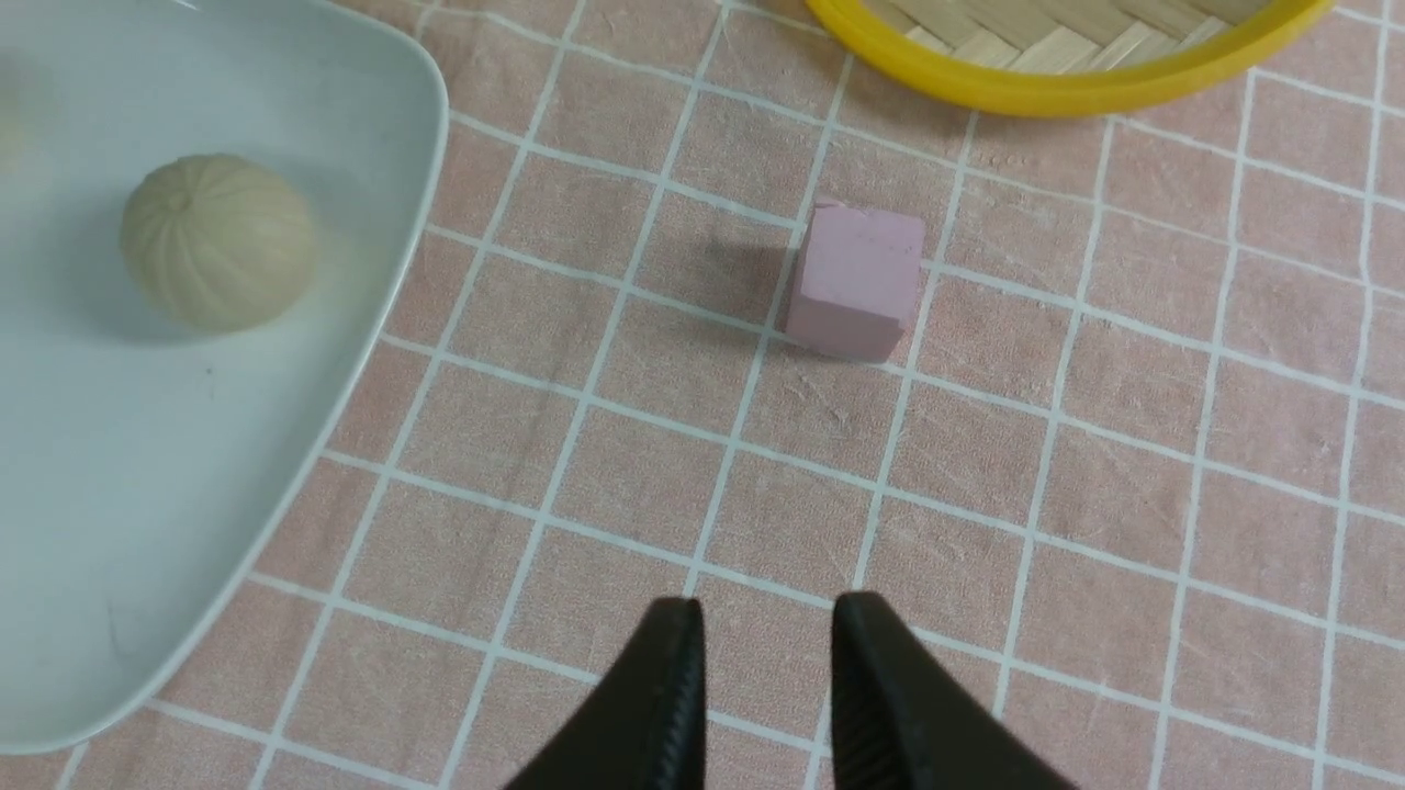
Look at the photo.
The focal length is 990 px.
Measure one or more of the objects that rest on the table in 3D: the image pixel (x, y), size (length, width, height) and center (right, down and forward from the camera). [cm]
pink block: [855, 290]; [3.7, 3.5, 3.4]; [4.6, -3.2, 30.9] cm

